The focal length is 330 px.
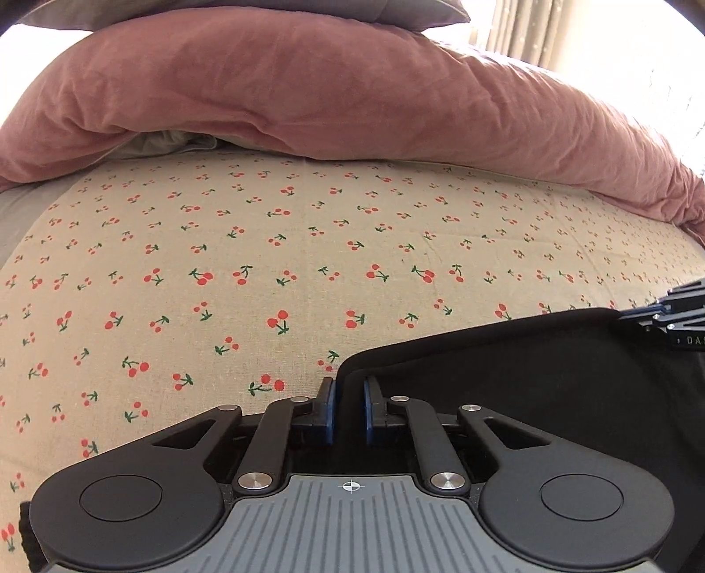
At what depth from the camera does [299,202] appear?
27.0 cm

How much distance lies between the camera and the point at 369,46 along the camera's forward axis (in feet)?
0.860

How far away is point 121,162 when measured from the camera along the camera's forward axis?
0.300 m

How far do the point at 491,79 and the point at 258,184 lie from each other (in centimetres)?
29.3

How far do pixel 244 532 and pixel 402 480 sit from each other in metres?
0.033

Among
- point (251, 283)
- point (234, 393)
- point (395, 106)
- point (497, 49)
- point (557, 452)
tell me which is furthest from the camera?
point (497, 49)

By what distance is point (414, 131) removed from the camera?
311 mm

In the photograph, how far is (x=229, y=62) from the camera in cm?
24.0

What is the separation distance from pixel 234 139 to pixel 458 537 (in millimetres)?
381

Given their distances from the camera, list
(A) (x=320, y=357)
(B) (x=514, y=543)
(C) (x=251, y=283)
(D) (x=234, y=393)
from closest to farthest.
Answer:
1. (B) (x=514, y=543)
2. (D) (x=234, y=393)
3. (A) (x=320, y=357)
4. (C) (x=251, y=283)

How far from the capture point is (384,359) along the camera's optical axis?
0.159m

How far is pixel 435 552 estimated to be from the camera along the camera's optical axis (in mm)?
41

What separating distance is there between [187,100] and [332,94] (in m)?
0.148

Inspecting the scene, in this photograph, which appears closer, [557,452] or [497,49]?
[557,452]

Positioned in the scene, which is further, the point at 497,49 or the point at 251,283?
the point at 497,49

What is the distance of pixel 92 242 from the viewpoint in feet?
0.670

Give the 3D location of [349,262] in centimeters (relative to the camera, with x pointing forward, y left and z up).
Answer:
(22.7, 0.3, 2.9)

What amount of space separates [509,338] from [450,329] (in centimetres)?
3.8

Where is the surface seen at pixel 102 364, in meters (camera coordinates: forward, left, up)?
(0.145, 0.143, -0.034)

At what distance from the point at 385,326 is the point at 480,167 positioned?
0.950 ft

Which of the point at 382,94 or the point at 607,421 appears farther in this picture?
the point at 382,94

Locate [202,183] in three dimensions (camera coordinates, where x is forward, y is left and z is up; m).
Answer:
(0.277, 0.145, 0.116)

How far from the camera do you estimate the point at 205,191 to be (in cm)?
26.6
